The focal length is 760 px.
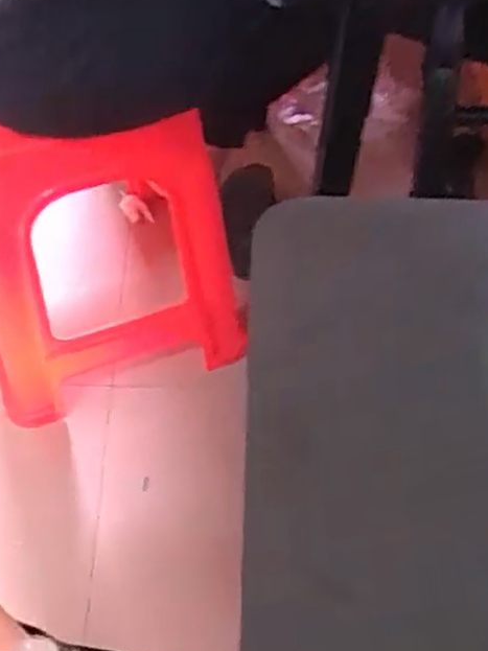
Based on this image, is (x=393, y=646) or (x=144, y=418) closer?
(x=393, y=646)

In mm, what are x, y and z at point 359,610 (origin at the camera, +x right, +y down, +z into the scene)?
(58, 145, 381)

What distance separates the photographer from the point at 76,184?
841 mm

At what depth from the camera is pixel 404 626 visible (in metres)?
0.383

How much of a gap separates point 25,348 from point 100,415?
0.158m

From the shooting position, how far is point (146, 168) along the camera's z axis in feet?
2.813

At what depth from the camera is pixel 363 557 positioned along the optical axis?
37.8cm

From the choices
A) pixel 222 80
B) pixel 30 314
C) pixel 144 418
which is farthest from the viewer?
pixel 144 418

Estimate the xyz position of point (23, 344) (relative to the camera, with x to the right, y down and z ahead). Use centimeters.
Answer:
(-30.2, 2.6, 101.1)

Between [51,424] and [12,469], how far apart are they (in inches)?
3.83

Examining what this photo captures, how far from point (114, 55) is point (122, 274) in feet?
2.159

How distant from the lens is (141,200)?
1.298 m

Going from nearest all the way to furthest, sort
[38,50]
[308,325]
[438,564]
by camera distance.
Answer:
1. [308,325]
2. [438,564]
3. [38,50]

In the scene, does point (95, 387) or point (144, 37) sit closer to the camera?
point (144, 37)

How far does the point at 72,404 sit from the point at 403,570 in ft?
2.622

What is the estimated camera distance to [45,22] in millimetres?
652

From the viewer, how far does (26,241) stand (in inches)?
34.78

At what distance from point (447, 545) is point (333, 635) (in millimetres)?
73

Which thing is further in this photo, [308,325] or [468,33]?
[468,33]

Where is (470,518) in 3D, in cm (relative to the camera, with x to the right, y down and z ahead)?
(11.2, 9.7, 38.1)

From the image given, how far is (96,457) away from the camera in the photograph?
42.55 inches

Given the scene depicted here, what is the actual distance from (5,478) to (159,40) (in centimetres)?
68.9

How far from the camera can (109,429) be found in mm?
1089
